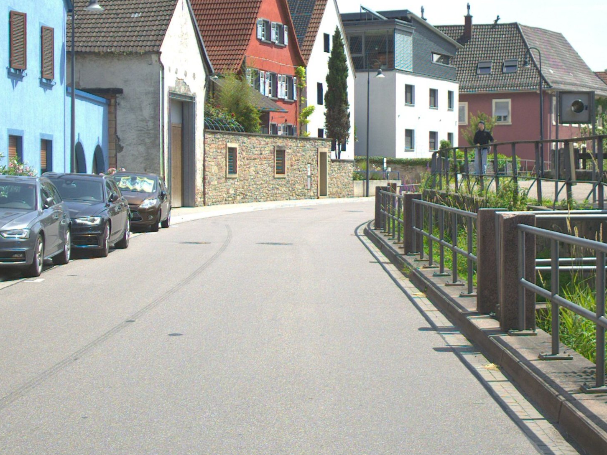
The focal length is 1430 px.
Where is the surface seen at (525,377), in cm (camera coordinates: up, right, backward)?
(-119, 177, -1147)

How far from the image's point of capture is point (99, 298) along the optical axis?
1788 centimetres

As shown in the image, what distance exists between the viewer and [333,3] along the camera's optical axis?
7690 centimetres

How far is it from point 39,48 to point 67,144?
397cm

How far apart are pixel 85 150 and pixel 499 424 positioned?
34412 mm

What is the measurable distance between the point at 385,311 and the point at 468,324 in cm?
182

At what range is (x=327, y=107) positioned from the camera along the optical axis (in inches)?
2862

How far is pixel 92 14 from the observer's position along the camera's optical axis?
5206cm

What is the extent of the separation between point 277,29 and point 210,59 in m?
15.0

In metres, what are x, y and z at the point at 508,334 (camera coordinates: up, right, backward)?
(-1.00, 1.94, -13.60)

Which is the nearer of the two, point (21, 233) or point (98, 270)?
point (21, 233)

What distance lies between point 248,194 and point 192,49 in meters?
8.50

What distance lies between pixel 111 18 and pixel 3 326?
38.2 meters

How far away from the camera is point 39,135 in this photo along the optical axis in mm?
37550

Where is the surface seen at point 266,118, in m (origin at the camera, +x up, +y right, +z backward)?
(4.65, -1.60, -61.46)

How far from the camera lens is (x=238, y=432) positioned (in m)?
9.06

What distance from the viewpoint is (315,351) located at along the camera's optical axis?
1328cm

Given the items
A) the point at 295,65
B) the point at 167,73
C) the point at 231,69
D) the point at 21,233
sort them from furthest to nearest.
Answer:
the point at 295,65 → the point at 231,69 → the point at 167,73 → the point at 21,233

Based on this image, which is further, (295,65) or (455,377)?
(295,65)

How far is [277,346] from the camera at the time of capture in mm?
13649

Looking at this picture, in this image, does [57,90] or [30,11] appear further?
[57,90]

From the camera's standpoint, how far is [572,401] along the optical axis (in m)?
9.73

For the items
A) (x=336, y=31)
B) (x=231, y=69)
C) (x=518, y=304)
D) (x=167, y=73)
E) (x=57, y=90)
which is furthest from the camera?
(x=336, y=31)
